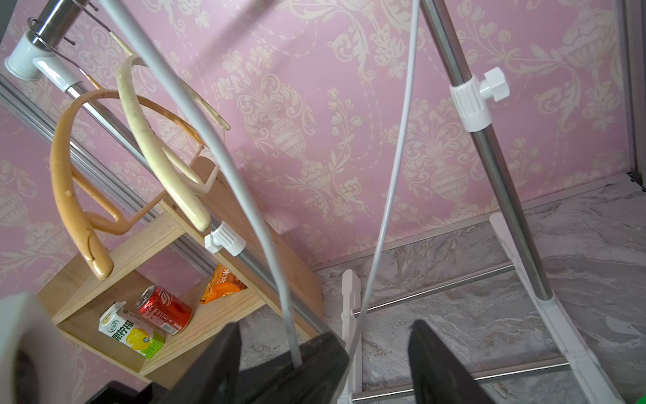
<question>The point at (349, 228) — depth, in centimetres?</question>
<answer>Roughly 79.1 cm</answer>
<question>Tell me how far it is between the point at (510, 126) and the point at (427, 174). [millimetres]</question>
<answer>Roughly 181 mm</answer>
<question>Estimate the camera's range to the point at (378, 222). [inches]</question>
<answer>Roughly 29.7 in</answer>
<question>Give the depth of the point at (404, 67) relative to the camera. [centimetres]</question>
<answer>Roughly 49.5 cm</answer>
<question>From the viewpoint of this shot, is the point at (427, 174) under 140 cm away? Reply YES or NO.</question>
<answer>YES</answer>
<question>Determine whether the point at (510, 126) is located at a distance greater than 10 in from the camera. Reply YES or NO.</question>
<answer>YES</answer>
